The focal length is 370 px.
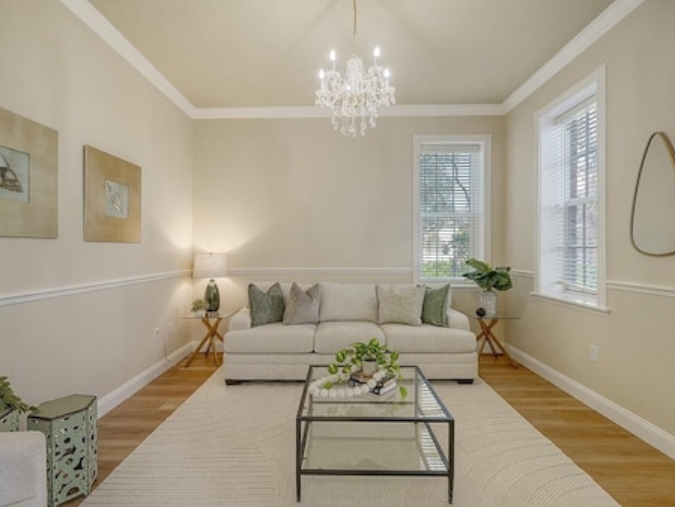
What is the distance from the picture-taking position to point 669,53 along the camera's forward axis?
231cm

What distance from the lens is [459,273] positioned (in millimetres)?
4694

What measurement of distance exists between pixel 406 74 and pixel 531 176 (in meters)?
1.67

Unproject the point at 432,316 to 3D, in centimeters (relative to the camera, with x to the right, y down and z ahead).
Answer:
(93, 63, 375)

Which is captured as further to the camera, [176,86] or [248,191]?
[248,191]

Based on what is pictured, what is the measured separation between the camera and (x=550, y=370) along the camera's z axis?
3516mm

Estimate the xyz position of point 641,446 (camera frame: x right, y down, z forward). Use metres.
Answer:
(1.88, 1.19, 2.41)

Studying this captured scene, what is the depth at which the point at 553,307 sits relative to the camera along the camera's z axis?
3.51 metres

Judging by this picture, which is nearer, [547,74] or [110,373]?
[110,373]

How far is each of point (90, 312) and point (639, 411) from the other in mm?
3789

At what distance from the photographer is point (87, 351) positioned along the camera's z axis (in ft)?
8.29

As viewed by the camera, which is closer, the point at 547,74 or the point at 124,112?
the point at 124,112

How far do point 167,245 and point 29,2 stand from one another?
2.22 m

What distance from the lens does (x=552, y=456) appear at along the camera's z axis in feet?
7.46

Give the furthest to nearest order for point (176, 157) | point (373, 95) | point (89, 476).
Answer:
1. point (176, 157)
2. point (373, 95)
3. point (89, 476)

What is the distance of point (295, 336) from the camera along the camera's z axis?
11.0 feet

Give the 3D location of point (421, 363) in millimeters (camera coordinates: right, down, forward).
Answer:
(750, 989, 3399)

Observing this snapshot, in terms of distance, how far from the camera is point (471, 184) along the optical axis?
15.4 feet

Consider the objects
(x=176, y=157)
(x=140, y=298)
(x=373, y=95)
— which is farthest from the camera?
(x=176, y=157)

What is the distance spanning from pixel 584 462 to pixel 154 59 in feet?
14.2

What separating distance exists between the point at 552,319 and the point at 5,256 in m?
4.13

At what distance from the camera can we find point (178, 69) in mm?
3396

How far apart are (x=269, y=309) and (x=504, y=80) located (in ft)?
10.9
